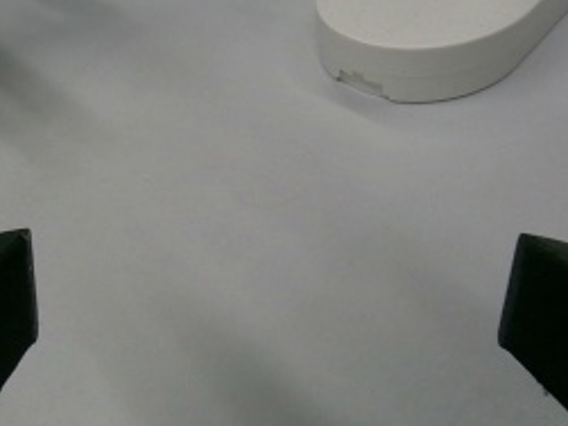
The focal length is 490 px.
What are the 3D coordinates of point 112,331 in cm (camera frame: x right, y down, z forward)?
(-6.7, 4.6, 18.5)

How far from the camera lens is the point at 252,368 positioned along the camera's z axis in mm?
170

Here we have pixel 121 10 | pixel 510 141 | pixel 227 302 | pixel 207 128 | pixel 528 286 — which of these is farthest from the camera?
pixel 121 10

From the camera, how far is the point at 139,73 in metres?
0.284

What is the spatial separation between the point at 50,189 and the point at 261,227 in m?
0.115

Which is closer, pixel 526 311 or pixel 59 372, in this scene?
pixel 526 311

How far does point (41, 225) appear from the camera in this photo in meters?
0.224

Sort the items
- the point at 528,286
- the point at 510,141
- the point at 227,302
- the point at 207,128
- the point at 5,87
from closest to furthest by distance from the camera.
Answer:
the point at 528,286 → the point at 227,302 → the point at 510,141 → the point at 207,128 → the point at 5,87

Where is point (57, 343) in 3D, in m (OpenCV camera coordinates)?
(-0.090, 0.052, 0.185)

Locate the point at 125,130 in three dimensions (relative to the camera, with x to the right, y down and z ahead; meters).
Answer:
(-0.085, -0.044, 0.255)

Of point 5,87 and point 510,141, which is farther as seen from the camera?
point 5,87

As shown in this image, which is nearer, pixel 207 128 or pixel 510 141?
pixel 510 141

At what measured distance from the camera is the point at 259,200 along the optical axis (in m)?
0.214

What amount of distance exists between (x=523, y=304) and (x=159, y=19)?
0.300 metres

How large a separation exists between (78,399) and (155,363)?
1.22 inches

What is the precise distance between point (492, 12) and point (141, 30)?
0.207 m

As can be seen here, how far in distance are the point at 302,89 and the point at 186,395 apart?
157 millimetres

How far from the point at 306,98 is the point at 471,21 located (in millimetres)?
77

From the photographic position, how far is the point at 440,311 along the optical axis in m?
0.174

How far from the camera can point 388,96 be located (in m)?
0.236

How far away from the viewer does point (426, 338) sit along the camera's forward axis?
0.169m

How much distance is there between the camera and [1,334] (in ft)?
0.237

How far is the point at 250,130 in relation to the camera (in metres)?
0.240
